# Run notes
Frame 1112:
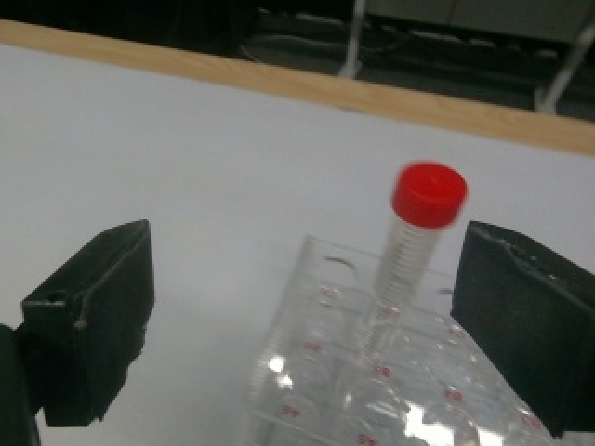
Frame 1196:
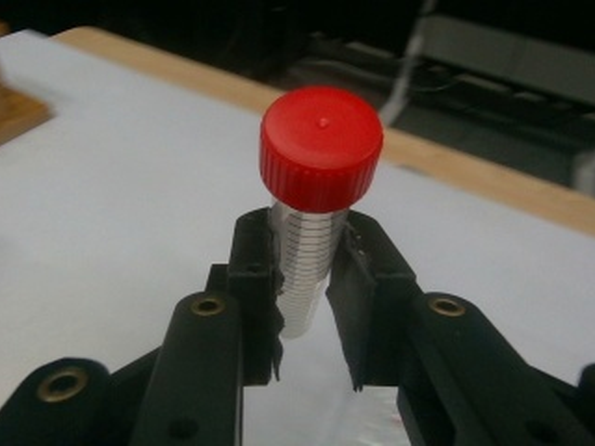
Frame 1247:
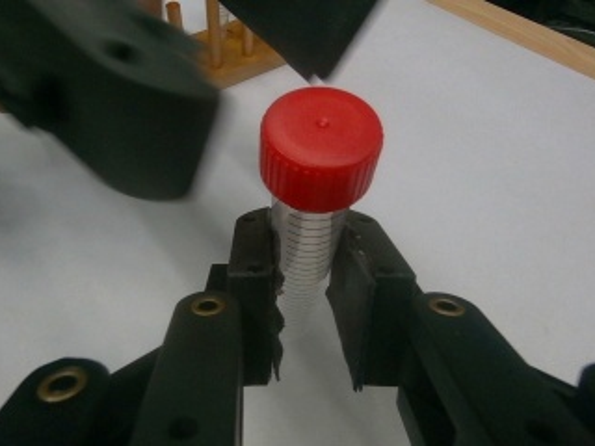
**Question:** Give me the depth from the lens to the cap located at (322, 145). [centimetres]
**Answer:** Around 5.5 cm

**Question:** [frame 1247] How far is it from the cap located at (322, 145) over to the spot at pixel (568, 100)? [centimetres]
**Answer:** Around 37.4 cm

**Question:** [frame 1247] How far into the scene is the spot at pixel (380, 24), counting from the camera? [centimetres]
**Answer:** Around 40.8 cm

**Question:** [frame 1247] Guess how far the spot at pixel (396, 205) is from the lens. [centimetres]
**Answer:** Around 26.8 cm

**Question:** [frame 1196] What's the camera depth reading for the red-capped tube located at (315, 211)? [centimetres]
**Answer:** Around 6.4 cm

